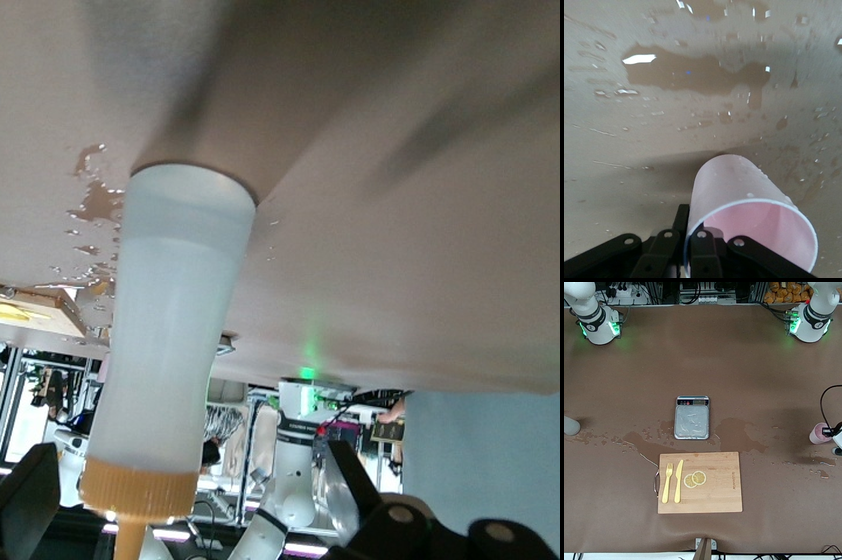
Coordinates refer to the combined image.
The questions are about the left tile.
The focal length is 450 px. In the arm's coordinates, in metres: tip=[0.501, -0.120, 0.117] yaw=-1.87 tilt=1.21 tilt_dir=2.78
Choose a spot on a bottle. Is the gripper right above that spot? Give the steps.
Bottle: at (175, 351)
Where the gripper would land: (243, 143)
Gap right in the image ≈ -0.016 m
Gap up in the image ≈ -0.031 m
Image right, in the arm's axes = (cos(yaw), sin(yaw)) = (cos(-1.87), sin(-1.87)) = (-0.295, -0.956)
Image up, in the arm's axes = (-sin(yaw), cos(yaw)) = (0.956, -0.295)
Move = gap right × image right + gap up × image up = -0.016 × (-0.295, -0.956) + (-0.031) × (0.956, -0.295) = (-0.025, 0.024) m
Target = tip + move = (0.501, -0.120) + (-0.025, 0.024) = (0.476, -0.096) m
Length of the move = √((-0.025)² + 0.024²) = 0.035 m
Lined up (within 0.02 m)? 0.035 ≥ 0.02, so no
